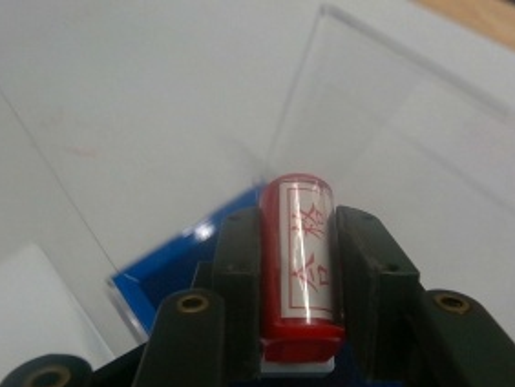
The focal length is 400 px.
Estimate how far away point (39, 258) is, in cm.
19.3
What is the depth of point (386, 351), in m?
0.074
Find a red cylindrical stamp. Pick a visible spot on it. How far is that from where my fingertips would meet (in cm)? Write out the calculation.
Where the fingertips would meet: at (293, 241), depth: about 11.2 cm
Red cylindrical stamp: at (302, 331), depth: about 8.2 cm
Forward = object depth - fingertip depth = 8.2 - 11.2 = -3.0 cm
Right of the fingertips: about -0.1 cm
Down from the fingertips: about 1.7 cm
Total distance = sqrt(forward^2 + right^2 + down^2) = sqrt((-3.0)^2 + (-0.1)^2 + 1.7^2) = 3.4 cm
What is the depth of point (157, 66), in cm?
27.8
